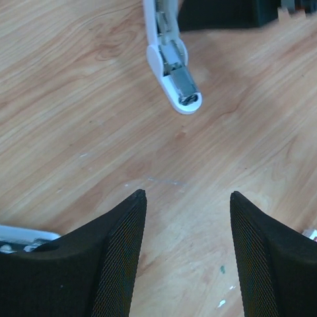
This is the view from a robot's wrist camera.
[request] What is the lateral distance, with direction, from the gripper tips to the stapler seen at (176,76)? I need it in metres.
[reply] 0.013 metres left, roughly.
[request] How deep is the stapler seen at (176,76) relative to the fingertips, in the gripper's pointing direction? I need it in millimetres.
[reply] Looks like 133 millimetres.
